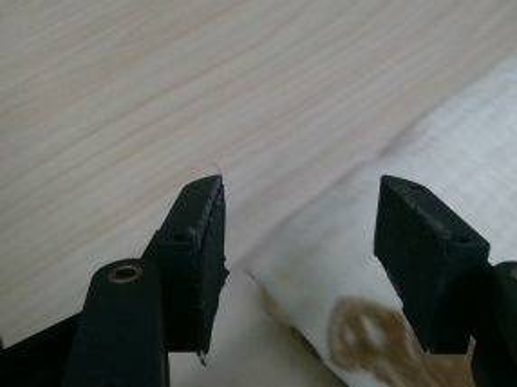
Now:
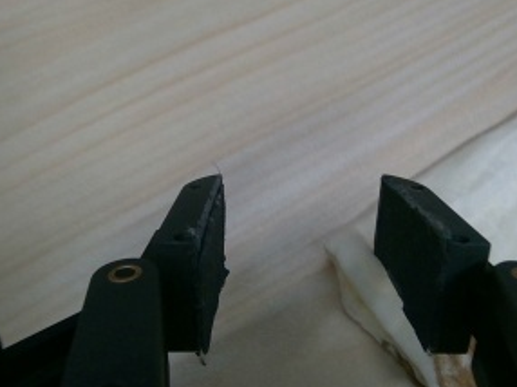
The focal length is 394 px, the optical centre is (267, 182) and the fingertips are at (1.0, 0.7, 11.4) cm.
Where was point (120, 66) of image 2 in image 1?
[99, 119]
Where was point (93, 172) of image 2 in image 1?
[82, 203]
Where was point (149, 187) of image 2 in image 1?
[131, 207]
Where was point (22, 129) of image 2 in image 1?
[22, 175]
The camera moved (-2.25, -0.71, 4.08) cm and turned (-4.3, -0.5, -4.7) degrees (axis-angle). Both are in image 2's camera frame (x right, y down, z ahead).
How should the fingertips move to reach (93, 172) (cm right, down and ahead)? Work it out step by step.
Match in image 1: (82, 203)
Lens distortion: small
With the camera's turn undone = (82, 203) rotated by (4.3, 0.5, 4.7) degrees = (86, 158)
Shift in y = 158 − 172 = -14 px
Pixels from centre = 158 − 182 = -24 px
Depth = (focal length × move down − pixels from centre × move ahead) ÷ shift = (394 × (-0.71) − (-24) × 4.08) ÷ (-14) = (-279.74 − (-97.92)) ÷ (-14) = -181.82 ÷ (-14) = 13.0 cm
Right of the camera = (x − centre x) × depth ÷ focal length = (93 − 267) × 13.0 ÷ 394 = -5.7 cm
Down from the camera = (y − centre y) × depth ÷ focal length = (172 − 182) × 13.0 ÷ 394 = -0.3 cm
Offset = (right, down, depth) − fingertips = (-5.7, -0.3, 13.0) − (1.0, 0.7, 11.4) = (-6.7, -1.0, 1.6) cm
Would the fingertips close on that exact spot? no
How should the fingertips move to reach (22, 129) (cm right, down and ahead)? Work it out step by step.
Match in image 1: (22, 175)
Lens distortion: small
With the camera's turn undone = (22, 175) rotated by (4.3, 0.5, 4.7) degrees = (28, 126)
Shift in x = 28 − 22 = 6 px, too small to triangulate
Depth ≈ 14.8 cm
Right of the camera = (x − centre x) × depth ÷ focal length = (22 − 267) × 14.8 ÷ 394 = -9.2 cm
Down from the camera = (y − centre y) × depth ÷ focal length = (129 − 182) × 14.8 ÷ 394 = -2.0 cm
Offset = (right, down, depth) − fingertips = (-9.2, -2.0, 14.8) − (1.0, 0.7, 11.4) = (-10.2, -2.7, 3.4) cm
Would the fingertips close on that exact spot? no
